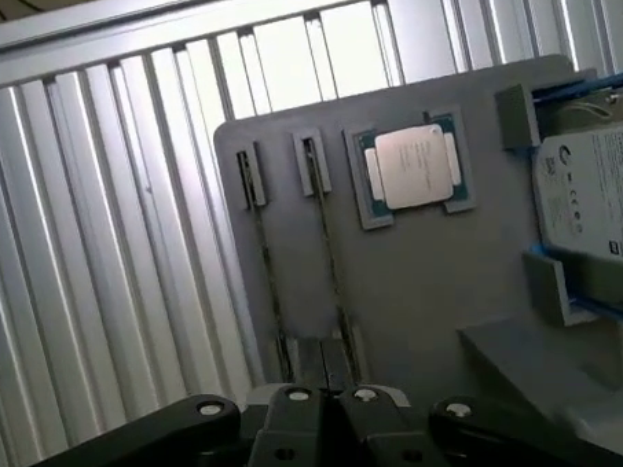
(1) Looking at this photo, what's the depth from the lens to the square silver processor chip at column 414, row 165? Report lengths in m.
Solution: 0.297 m.
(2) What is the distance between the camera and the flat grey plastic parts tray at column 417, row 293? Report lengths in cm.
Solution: 32.0 cm.
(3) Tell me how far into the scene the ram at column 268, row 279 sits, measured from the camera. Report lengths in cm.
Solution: 31.5 cm.
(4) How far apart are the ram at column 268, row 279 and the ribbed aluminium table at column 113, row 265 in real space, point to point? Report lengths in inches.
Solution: 3.7 in.
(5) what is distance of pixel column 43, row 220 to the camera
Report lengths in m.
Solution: 0.317 m.
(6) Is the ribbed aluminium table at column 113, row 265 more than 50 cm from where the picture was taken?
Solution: No.
